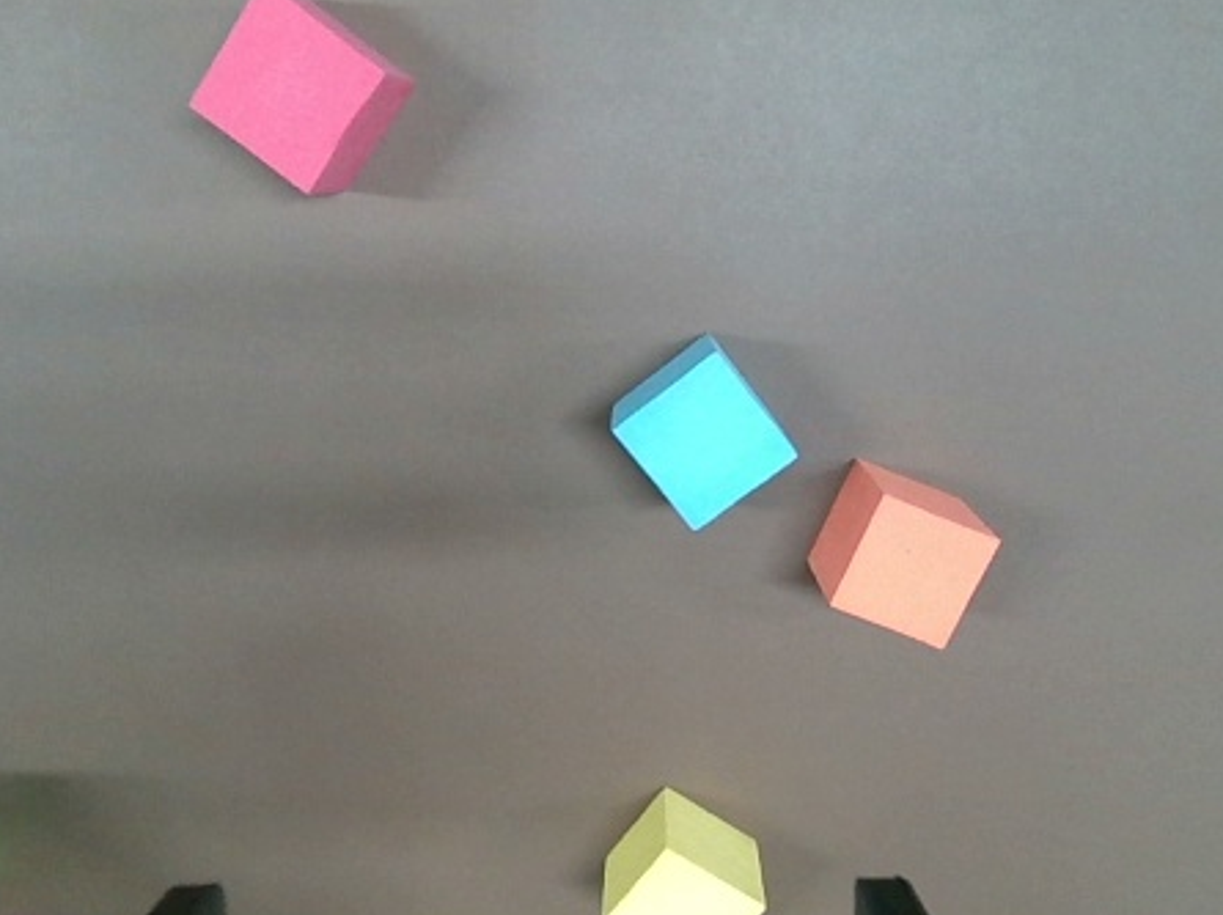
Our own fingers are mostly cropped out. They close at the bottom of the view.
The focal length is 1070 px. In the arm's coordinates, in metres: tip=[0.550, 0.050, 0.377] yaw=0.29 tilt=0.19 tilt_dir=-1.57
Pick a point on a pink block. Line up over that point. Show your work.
Pink block: pixel (298, 92)
Where the gripper would land: (620, 432)
Offset right in the picture: about -0.130 m
Offset up in the picture: about 0.143 m
Picture right, in the arm's axes = (cos(yaw), sin(yaw)) = (cos(0.29), sin(0.29)) = (0.958, 0.286)
Picture up, in the arm's axes = (-sin(yaw), cos(yaw)) = (-0.286, 0.958)
Move = offset right * picture right + offset up * picture up = -0.130 * (0.958, 0.286) + 0.143 * (-0.286, 0.958) = (-0.165, 0.100) m
New position = tip + move = (0.550, 0.050) + (-0.165, 0.100) = (0.385, 0.150) m
Distance to move = sqrt((-0.165)^2 + 0.100^2) = 0.193 m
Lined up before moving (within 0.02 m)? 0.193 >= 0.02, so no
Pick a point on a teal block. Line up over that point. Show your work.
Teal block: pixel (696, 424)
Where the gripper would land: (620, 432)
Offset right in the picture: about 0.033 m
Offset up in the picture: about 0.004 m
Picture right, in the arm's axes = (cos(yaw), sin(yaw)) = (cos(0.29), sin(0.29)) = (0.958, 0.286)
Picture up, in the arm's axes = (-sin(yaw), cos(yaw)) = (-0.286, 0.958)
Move = offset right * picture right + offset up * picture up = 0.033 * (0.958, 0.286) + 0.004 * (-0.286, 0.958) = (0.030, 0.013) m
New position = tip + move = (0.550, 0.050) + (0.030, 0.013) = (0.580, 0.063) m
Distance to move = sqrt(0.030^2 + 0.013^2) = 0.033 m
Lined up before moving (within 0.02 m)? 0.033 >= 0.02, so no
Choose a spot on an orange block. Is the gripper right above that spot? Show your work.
Orange block: pixel (902, 553)
Where the gripper would land: (620, 432)
Offset right in the picture: about 0.127 m
Offset up in the picture: about -0.056 m
Picture right, in the arm's axes = (cos(yaw), sin(yaw)) = (cos(0.29), sin(0.29)) = (0.958, 0.286)
Picture up, in the arm's axes = (-sin(yaw), cos(yaw)) = (-0.286, 0.958)
Move = offset right * picture right + offset up * picture up = 0.127 * (0.958, 0.286) + (-0.056) * (-0.286, 0.958) = (0.138, -0.017) m
New position = tip + move = (0.550, 0.050) + (0.138, -0.017) = (0.688, 0.033) m
Distance to move = sqrt(0.138^2 + (-0.017)^2) = 0.139 m
Lined up (within 0.02 m)? 0.139 >= 0.02, so no
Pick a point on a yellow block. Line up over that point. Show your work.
Yellow block: pixel (682, 891)
Where the gripper would land: (620, 432)
Offset right in the picture: about 0.029 m
Offset up in the picture: about -0.241 m
Picture right, in the arm's axes = (cos(yaw), sin(yaw)) = (cos(0.29), sin(0.29)) = (0.958, 0.286)
Picture up, in the arm's axes = (-sin(yaw), cos(yaw)) = (-0.286, 0.958)
Move = offset right * picture right + offset up * picture up = 0.029 * (0.958, 0.286) + (-0.241) * (-0.286, 0.958) = (0.097, -0.223) m
New position = tip + move = (0.550, 0.050) + (0.097, -0.223) = (0.647, -0.173) m
Distance to move = sqrt(0.097^2 + (-0.223)^2) = 0.243 m
Lined up before moving (within 0.02 m)? 0.243 >= 0.02, so no
